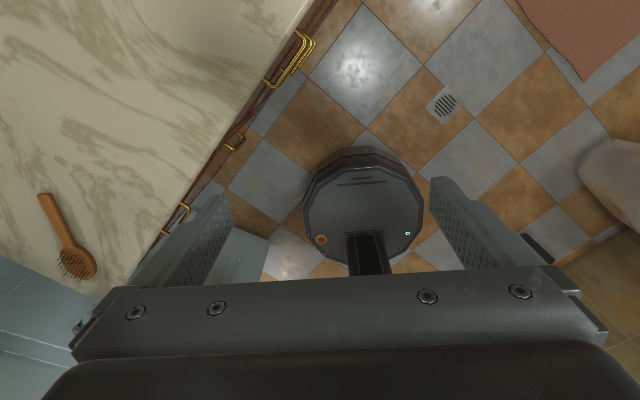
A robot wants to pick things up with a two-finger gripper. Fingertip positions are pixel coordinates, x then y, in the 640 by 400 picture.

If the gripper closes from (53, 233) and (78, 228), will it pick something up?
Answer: Yes

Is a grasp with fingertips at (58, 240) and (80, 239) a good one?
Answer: Yes

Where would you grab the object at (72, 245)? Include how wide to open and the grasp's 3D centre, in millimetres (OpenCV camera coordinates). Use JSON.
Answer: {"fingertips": [[52, 233], [80, 230]], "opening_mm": 61, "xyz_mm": [-498, 63, 574]}

